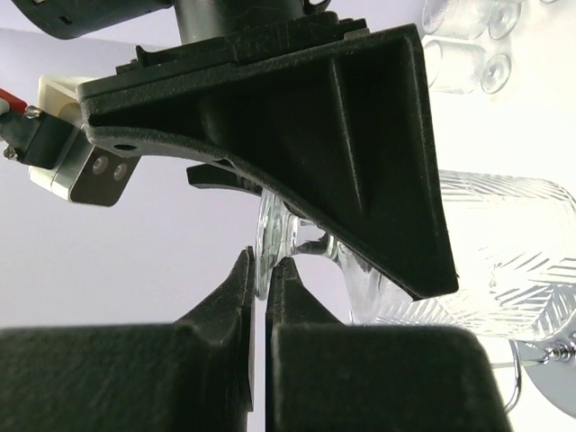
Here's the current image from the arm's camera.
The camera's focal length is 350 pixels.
Q: Depth to pixel <7, 255>, please.
A: approx. 614 mm
Q: Compute the depth of pixel <139, 25> in camera coordinates.
A: approx. 769 mm
Q: Estimate how far from the lens pixel <562, 71> is.
A: approx. 419 mm
Q: Under 89 mm from the camera, pixel <40, 184>?
A: nope
Q: Guess how far pixel <519, 159> is from the lens.
A: approx. 477 mm
Q: Could you check if pixel <0, 185> is closer to the camera than 1000 mm?
A: yep
Q: How far is pixel <449, 258> from where the picture was taken?
A: approx. 110 mm
